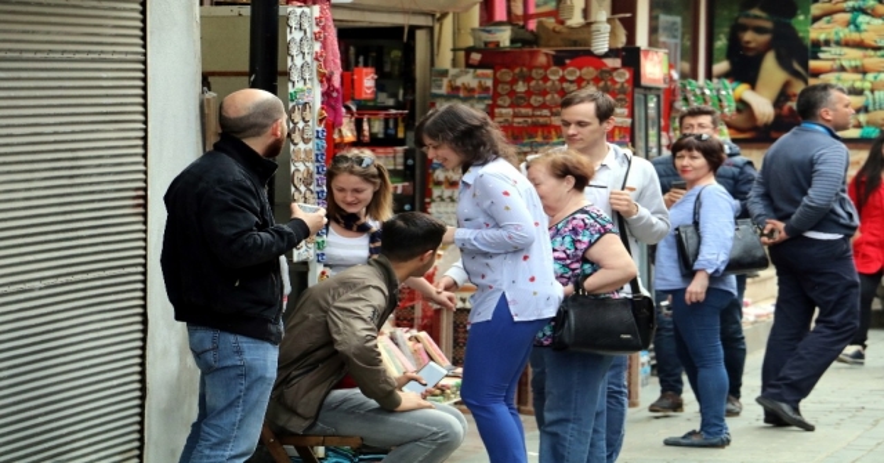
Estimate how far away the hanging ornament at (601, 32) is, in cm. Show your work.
Edge pixels: (602, 9), (599, 55)
True span ≈ 31.1 cm
Apparent span = √((602 - 599)² + (55 - 9)²) = 46 px
Focal length ≈ 2600 px
Distance from the camera = focal length × true span / apparent span = 2600 × 31.1 / 46 = 1757.8 cm
